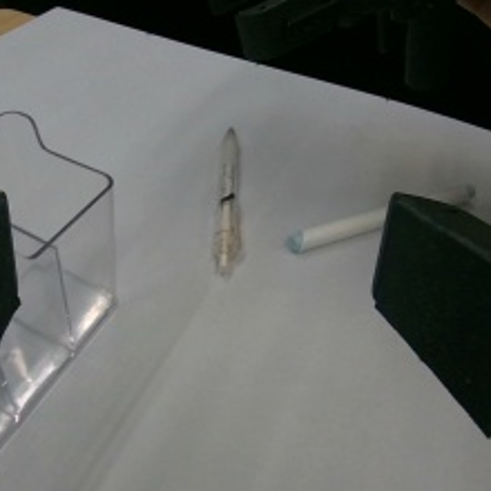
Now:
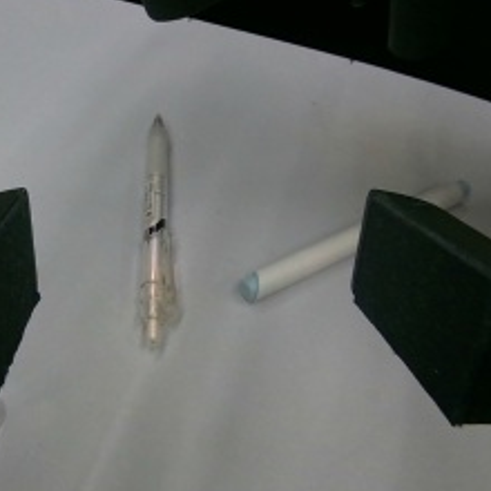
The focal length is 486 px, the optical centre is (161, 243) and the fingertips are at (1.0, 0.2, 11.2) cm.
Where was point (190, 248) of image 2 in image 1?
[252, 214]
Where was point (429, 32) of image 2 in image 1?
[435, 66]
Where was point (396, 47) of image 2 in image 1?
[411, 82]
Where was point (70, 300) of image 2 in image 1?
[163, 240]
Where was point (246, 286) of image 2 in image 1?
[293, 241]
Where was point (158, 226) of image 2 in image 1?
[229, 197]
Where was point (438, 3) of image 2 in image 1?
[440, 46]
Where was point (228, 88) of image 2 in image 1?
[287, 112]
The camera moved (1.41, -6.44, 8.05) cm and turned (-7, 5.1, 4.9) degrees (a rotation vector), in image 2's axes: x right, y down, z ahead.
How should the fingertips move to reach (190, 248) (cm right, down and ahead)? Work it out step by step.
Match in image 1: (252, 214)
Lens distortion: small
Without the rotation = (252, 214) rotated by (7, -5.1, -4.9) degrees = (204, 149)
Parallax in y = 149 - 248 = -99 px
Pixels from centre = 149 - 243 = -94 px
Depth = (focal length * move down - pixels from centre * move ahead) / parallax = (486 * (-6.44) - (-94) * 8.05) / (-99) = (-3129.84 - (-756.7)) / (-99) = -2373.14 / (-99) = 24.0 cm
Right of the camera = (x - centre x) * depth / focal length = (190 - 161) * 24.0 / 486 = 1.4 cm
Down from the camera = (y - centre y) * depth / focal length = (248 - 243) * 24.0 / 486 = 0.2 cm
Offset = (right, down, depth) - fingertips = (1.4, 0.2, 24.0) - (1.0, 0.2, 11.2) = (0.4, 0.0, 12.8) cm
Between the fingers? no
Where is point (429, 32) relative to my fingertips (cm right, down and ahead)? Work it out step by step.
Match in image 1: (435, 66)
Lens distortion: small
Without the rotation = (435, 66) rotated by (7, -5.1, -4.9) degrees = (375, -17)
Parallax in x = 375 - 429 = -54 px
Pixels from centre = 375 - 161 = 214 px
Depth = (focal length * move right - pixels from centre * move ahead) / parallax = (486 * 1.41 - 214 * 8.05) / (-54) = (685.26 - 1722.7) / (-54) = -1037.44 / (-54) = 19.2 cm
Right of the camera ≈ 10.7 cm
Down from the camera ≈ -8.5 cm
Offset = (right, down, depth) - fingertips = (10.7, -8.5, 19.2) - (1.0, 0.2, 11.2) = (9.7, -8.7, 8.0) cm
Between the fingers? no
